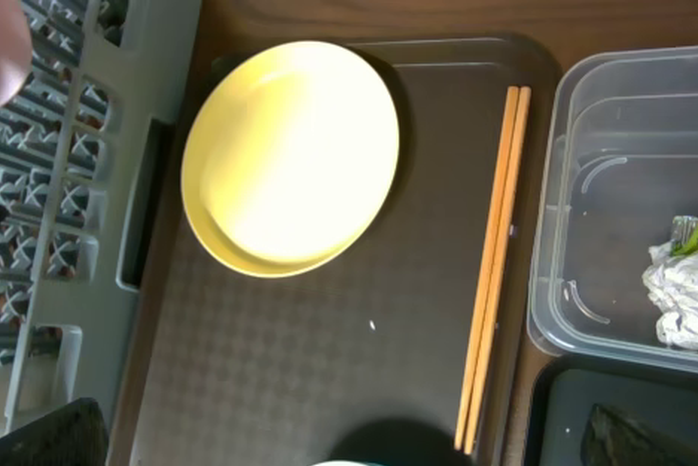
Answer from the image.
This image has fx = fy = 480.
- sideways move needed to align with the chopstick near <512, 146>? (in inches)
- 4.5 inches to the right.
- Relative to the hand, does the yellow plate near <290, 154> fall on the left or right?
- Confirmed: left.
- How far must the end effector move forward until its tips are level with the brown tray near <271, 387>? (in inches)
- 8.6 inches more.
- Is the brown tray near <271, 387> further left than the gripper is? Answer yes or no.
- yes
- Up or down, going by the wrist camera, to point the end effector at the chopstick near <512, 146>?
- I'd say up.
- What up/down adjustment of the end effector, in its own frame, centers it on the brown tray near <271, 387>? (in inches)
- The gripper should go 6.4 inches down.
